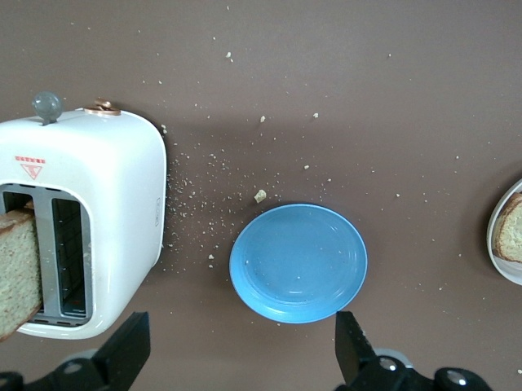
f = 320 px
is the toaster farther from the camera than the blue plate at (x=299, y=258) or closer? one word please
closer
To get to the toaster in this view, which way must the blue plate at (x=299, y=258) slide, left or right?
left
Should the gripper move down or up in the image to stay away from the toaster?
down
